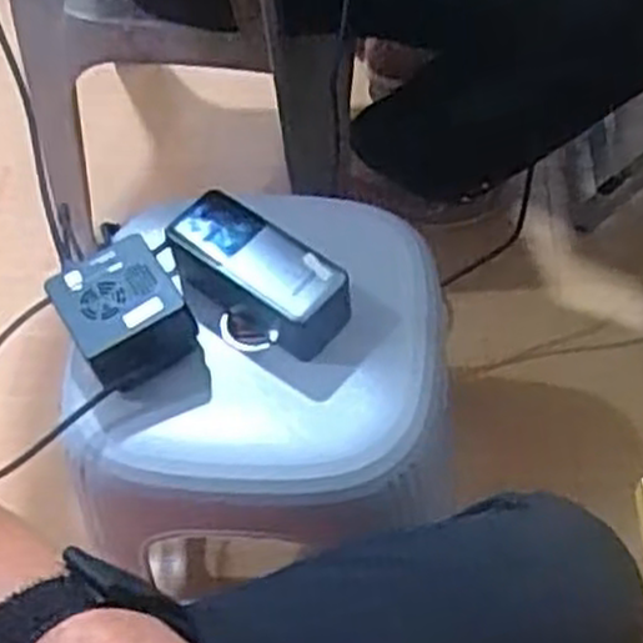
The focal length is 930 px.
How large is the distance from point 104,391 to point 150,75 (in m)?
0.769

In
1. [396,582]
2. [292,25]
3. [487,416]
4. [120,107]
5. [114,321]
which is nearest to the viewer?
[396,582]

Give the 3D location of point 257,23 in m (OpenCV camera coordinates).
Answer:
(-0.054, -0.253, 0.813)

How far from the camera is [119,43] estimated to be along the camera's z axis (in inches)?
33.62

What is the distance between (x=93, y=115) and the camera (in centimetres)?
120.2

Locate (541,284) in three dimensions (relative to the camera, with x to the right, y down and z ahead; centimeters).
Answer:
(25.1, -4.3, 106.0)

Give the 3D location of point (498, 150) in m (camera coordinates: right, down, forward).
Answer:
(0.163, -0.157, 0.862)

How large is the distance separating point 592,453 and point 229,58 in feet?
1.634

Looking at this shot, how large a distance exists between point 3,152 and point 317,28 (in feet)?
1.773

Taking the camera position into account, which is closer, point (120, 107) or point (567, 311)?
point (567, 311)

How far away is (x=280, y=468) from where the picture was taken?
598 mm

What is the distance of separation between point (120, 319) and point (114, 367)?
0.034 m

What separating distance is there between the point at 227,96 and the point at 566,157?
1.493 feet

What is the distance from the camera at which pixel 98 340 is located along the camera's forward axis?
0.598 meters

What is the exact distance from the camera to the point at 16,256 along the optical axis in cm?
107.0

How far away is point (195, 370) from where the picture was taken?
24.90 inches

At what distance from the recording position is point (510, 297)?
1.030 m

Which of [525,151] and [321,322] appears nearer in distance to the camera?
[321,322]

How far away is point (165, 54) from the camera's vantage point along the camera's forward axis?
84.4cm

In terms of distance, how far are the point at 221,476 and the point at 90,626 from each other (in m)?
0.388

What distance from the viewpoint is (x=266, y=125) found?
1265 millimetres

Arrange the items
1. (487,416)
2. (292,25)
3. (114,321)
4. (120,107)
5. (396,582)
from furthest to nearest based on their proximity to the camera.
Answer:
(120,107), (487,416), (292,25), (114,321), (396,582)
